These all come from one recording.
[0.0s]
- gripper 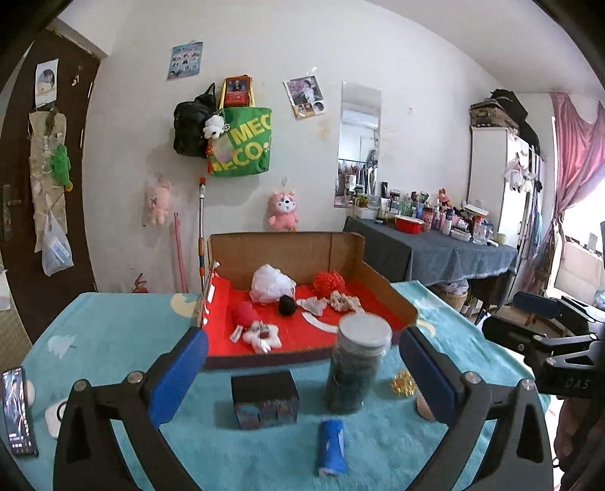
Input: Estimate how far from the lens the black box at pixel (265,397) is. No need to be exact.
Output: 204 mm.
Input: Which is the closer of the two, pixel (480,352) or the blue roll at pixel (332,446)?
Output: The blue roll at pixel (332,446).
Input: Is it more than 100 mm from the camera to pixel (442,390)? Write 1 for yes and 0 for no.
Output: 0
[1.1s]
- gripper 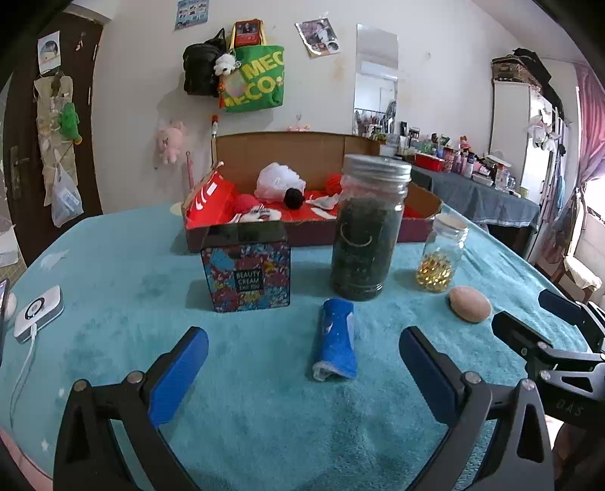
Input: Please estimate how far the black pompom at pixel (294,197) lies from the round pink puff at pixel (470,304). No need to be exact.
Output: 313 mm.
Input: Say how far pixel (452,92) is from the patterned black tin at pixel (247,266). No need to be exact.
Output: 1941 mm.
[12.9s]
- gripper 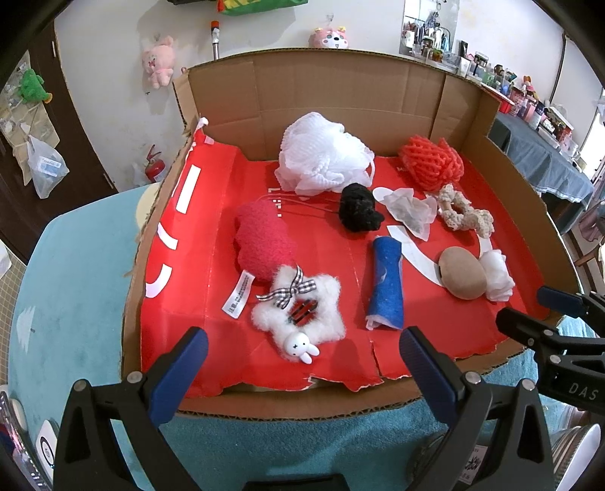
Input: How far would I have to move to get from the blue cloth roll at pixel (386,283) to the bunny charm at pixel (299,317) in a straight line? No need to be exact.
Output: 65 mm.
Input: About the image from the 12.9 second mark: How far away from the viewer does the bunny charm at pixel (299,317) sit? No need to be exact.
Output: 148 mm.
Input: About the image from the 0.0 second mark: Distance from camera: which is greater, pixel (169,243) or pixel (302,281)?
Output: Pixel (169,243).
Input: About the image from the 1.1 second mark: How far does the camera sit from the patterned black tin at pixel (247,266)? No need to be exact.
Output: 175 mm.
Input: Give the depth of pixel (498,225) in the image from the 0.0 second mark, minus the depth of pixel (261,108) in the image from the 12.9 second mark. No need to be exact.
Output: 1146 mm.
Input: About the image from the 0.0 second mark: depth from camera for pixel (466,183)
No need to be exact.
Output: 1639 mm.
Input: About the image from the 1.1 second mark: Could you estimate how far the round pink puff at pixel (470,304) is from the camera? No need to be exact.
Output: 187 mm.
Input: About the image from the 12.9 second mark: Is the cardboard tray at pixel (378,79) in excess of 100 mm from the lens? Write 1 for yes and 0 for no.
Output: 1
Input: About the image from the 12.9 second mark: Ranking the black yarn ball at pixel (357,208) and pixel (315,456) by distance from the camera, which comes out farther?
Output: The black yarn ball at pixel (357,208).
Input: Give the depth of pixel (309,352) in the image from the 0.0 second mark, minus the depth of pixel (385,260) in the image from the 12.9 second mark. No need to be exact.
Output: 150 mm.
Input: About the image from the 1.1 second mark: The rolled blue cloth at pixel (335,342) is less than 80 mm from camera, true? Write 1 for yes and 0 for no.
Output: 0
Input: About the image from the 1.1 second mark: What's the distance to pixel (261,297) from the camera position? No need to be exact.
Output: 194 mm.
